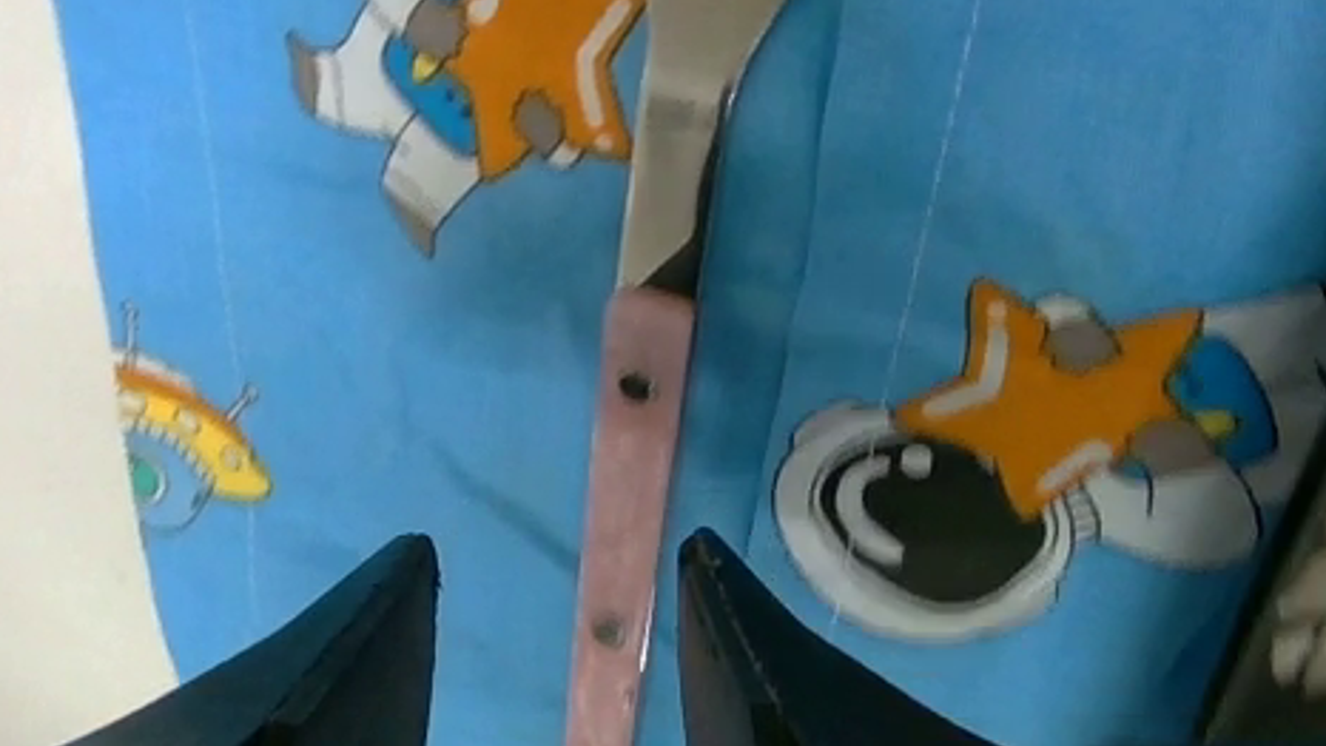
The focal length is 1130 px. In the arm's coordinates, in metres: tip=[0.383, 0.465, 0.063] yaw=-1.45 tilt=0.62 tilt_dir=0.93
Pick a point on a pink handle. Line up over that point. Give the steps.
Pink handle: pixel (650, 326)
Spot straight below the gripper: (622, 483)
Offset right in the image ≈ 0.004 m
Offset up in the image ≈ 0.027 m
Image right, in the arm's axes = (cos(yaw), sin(yaw)) = (cos(-1.45), sin(-1.45)) = (0.121, -0.993)
Image up, in the arm's axes = (-sin(yaw), cos(yaw)) = (0.993, 0.121)
Move = offset right × image right + offset up × image up = 0.004 × (0.121, -0.993) + 0.027 × (0.993, 0.121) = (0.027, -0.001) m
Target = tip + move = (0.383, 0.465) + (0.027, -0.001) = (0.410, 0.464) m
Distance to move = √(0.027² + (-0.001)²) = 0.027 m
Lined up before the move (within 0.02 m)? 0.027 ≥ 0.02, so no
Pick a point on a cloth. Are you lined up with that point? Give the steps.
Cloth: pixel (1136, 55)
Spot straight below the gripper: (622, 483)
Offset right in the image ≈ 0.057 m
Offset up in the image ≈ 0.066 m
Image right, in the arm's axes = (cos(yaw), sin(yaw)) = (cos(-1.45), sin(-1.45)) = (0.121, -0.993)
Image up, in the arm's axes = (-sin(yaw), cos(yaw)) = (0.993, 0.121)
Move = offset right × image right + offset up × image up = 0.057 × (0.121, -0.993) + 0.066 × (0.993, 0.121) = (0.072, -0.049) m
Target = tip + move = (0.383, 0.465) + (0.072, -0.049) = (0.455, 0.416) m
Distance to move = √(0.072² + (-0.049)²) = 0.087 m
Lined up (within 0.02 m)? 0.087 ≥ 0.02, so no
